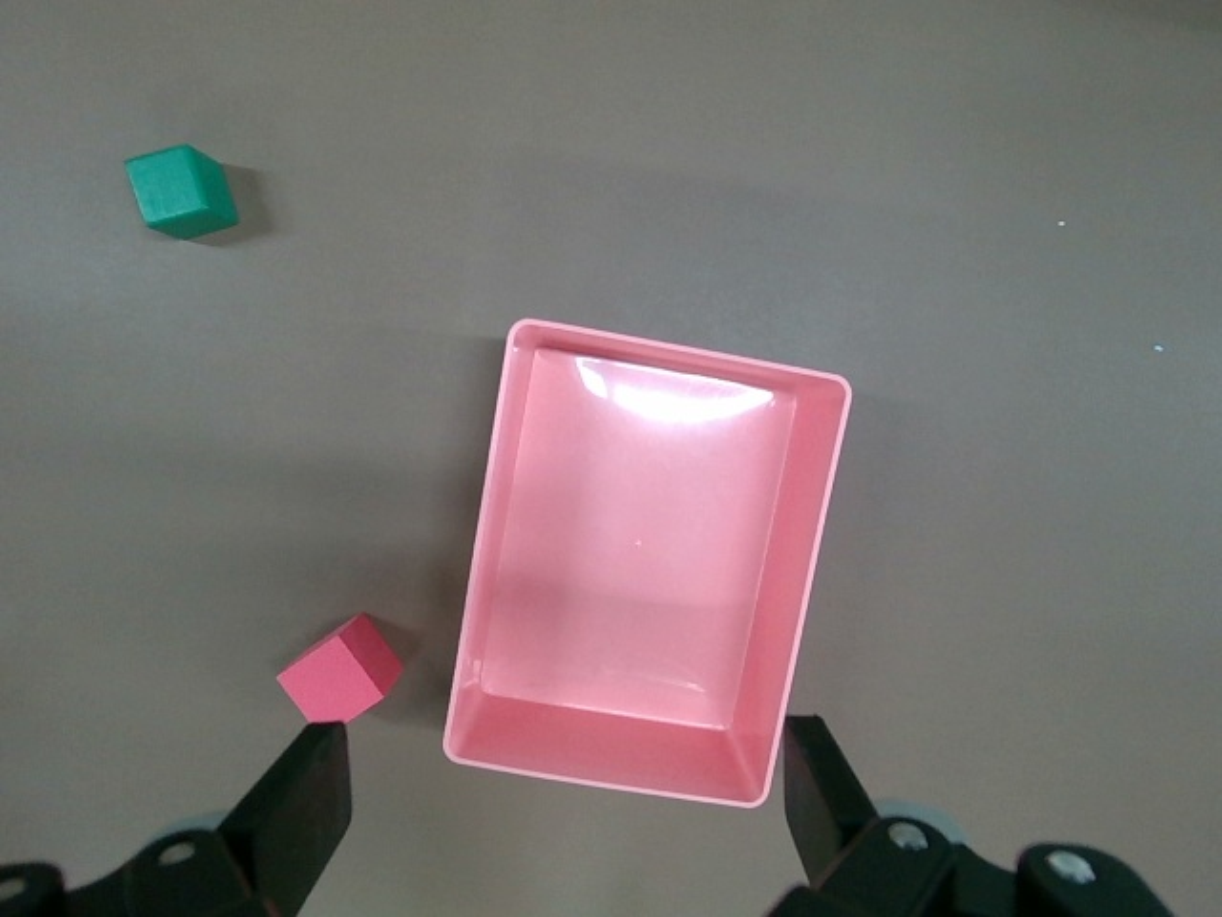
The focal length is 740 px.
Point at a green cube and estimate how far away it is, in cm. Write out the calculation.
Position in the image: (180, 186)
Edge pixels: (137, 206), (227, 178)
Size in pixels = √((227 − 137)² + (206 − 178)²) = 94 px
True size ≈ 6.6 cm
Depth = focal length × true size ÷ size in pixels = 740 × 6.6 ÷ 94 = 52.0 cm
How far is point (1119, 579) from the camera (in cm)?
63.0
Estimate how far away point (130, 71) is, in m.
0.571
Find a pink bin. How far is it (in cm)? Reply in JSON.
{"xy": [659, 478], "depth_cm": 61.0}
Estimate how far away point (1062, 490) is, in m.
0.621
